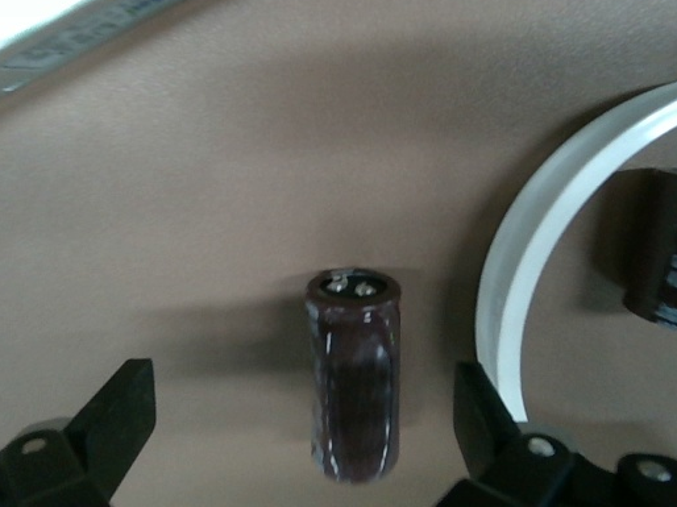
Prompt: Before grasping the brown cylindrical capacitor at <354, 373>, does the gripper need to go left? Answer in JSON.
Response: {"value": false}

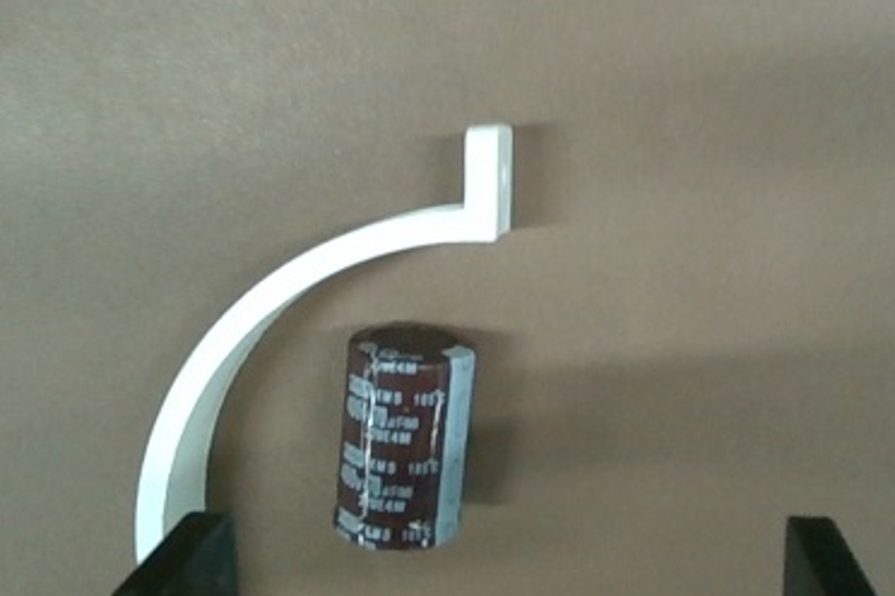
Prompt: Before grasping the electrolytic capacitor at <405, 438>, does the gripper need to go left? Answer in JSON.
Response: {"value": true}

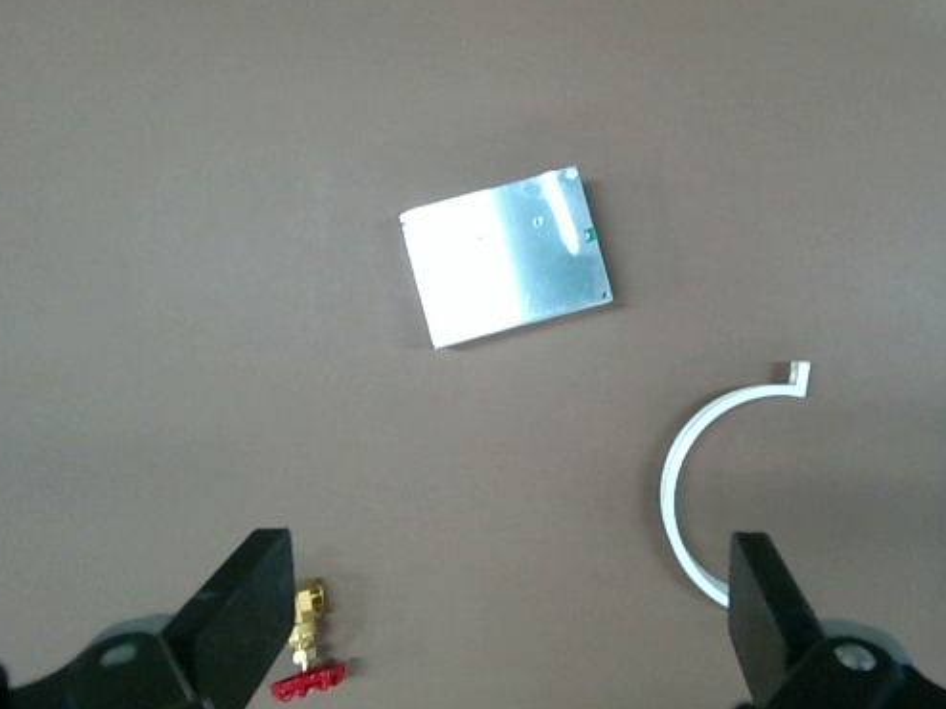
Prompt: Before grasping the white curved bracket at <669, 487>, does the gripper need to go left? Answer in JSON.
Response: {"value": false}

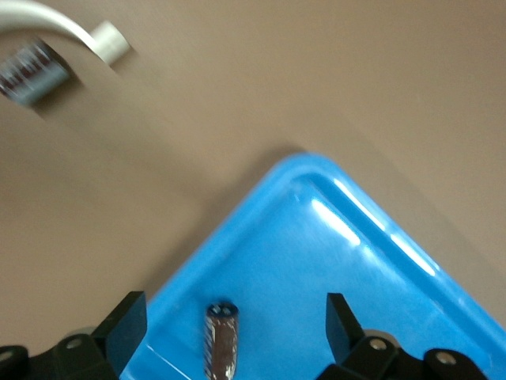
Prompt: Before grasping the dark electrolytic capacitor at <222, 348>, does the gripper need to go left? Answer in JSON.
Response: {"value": true}

